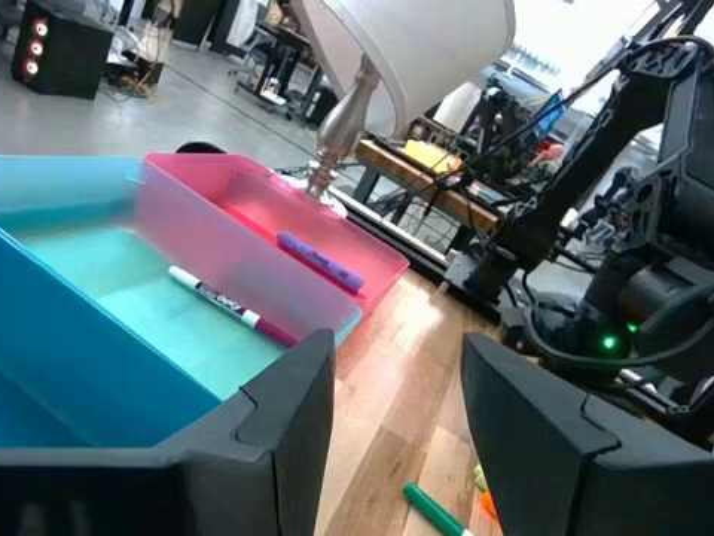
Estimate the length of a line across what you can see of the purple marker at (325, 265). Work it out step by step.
Actual size ≈ 11.6 cm
Endpoints: (279, 236), (360, 287)
Size in the image = √((360 − 279)² + (287 − 236)²) = 96 px
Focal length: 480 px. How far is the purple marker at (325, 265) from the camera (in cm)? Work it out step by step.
Depth = focal length × actual size / size in the image = 480 × 11.6 / 96 = 58.0 cm
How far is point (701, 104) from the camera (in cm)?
42.3
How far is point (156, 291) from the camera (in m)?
0.393
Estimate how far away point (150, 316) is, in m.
0.363
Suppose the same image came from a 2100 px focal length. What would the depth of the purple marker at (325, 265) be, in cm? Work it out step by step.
Depth = focal length × actual size / size in the image = 2100 × 11.6 / 96 = 253.8 cm
